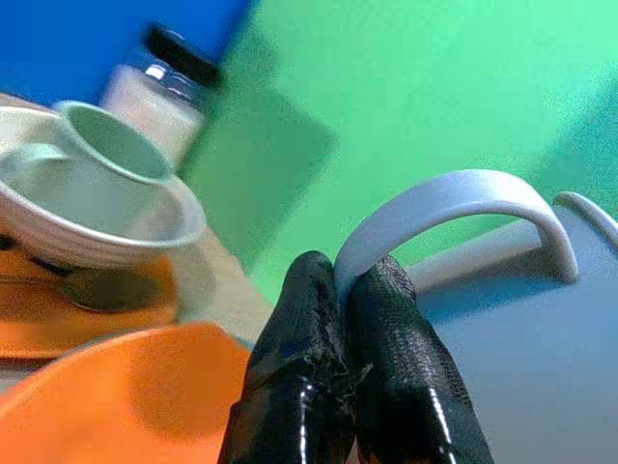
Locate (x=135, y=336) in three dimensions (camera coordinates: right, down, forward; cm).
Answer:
(-7.7, 4.8, 17.8)

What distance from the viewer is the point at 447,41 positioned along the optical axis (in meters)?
0.329

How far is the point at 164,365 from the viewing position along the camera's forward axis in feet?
0.612

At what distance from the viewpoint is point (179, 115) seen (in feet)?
1.486

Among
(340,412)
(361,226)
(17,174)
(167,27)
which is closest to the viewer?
(340,412)

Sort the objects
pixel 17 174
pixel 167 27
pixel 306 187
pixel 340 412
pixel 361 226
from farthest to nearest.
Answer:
pixel 167 27 → pixel 306 187 → pixel 17 174 → pixel 361 226 → pixel 340 412

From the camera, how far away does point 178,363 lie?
192mm

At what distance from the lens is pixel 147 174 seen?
0.295 metres

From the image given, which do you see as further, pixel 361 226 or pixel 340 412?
pixel 361 226

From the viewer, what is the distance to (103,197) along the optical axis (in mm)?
249

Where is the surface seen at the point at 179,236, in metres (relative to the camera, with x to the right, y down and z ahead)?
(-0.095, 0.004, 0.294)

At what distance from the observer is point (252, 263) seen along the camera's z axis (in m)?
0.425

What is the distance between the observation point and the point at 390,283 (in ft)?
0.244

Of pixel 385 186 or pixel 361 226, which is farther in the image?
pixel 385 186

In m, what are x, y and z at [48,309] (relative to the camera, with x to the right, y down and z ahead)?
(-0.152, 0.046, 0.232)

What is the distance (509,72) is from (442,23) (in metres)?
0.076

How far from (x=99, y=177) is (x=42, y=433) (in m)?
0.150

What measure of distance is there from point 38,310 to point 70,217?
0.058 metres

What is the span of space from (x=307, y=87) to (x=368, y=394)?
0.390 meters

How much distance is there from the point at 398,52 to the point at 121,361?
0.329 m

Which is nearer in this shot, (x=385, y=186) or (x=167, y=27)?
(x=385, y=186)

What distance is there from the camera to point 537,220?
0.241 feet

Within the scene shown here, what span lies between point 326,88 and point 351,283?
1.156 feet
